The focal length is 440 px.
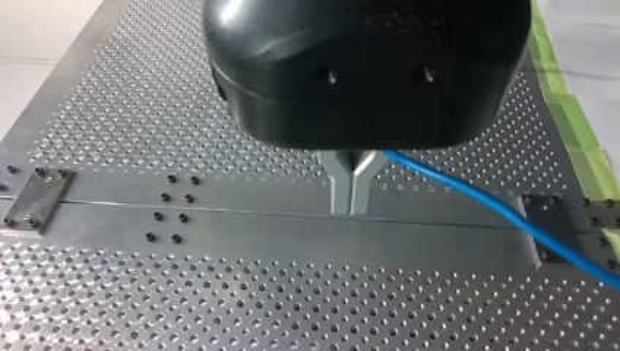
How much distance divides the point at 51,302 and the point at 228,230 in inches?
7.74

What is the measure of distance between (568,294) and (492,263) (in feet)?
0.269

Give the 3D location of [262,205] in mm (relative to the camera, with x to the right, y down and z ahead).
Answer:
(-66, 20, 552)

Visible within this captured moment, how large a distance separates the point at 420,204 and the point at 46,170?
483 mm

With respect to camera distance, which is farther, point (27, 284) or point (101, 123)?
point (101, 123)

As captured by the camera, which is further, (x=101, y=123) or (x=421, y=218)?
(x=101, y=123)

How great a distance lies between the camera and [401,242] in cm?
52.1

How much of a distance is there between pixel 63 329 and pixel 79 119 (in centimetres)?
32.7

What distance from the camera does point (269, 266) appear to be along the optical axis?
19.59 inches

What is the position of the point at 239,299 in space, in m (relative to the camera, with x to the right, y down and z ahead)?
(-0.081, 0.117, 0.473)

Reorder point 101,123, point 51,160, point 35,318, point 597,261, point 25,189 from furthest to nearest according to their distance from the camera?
1. point 101,123
2. point 51,160
3. point 25,189
4. point 597,261
5. point 35,318

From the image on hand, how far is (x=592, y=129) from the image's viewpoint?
649mm

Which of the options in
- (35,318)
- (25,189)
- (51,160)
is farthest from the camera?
(51,160)

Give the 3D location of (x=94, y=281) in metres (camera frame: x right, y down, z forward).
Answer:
(-0.240, 0.100, 0.484)

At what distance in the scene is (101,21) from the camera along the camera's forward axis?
2.684 ft

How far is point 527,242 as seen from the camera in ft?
1.719

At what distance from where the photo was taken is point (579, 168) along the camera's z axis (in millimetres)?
598

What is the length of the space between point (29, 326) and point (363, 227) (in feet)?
1.210

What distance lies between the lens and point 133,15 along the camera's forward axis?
83.2 centimetres

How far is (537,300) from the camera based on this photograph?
0.478 m

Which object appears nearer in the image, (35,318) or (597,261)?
(35,318)

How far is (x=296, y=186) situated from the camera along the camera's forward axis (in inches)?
22.56

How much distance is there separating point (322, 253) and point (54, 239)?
31.1 cm
